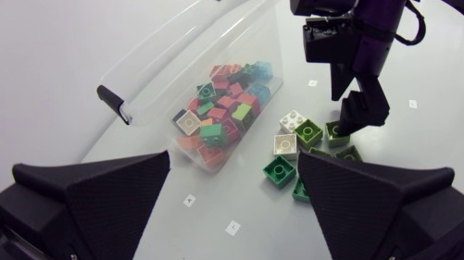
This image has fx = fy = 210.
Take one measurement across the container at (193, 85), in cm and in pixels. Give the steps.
Physical size ≈ 24.3 cm
Opposite edges: (163, 25), (267, 109)
Size in the image = √((267 − 163)² + (109 − 25)²) = 134 px
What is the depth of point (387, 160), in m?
0.222
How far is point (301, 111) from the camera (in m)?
0.337
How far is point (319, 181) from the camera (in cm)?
8.1
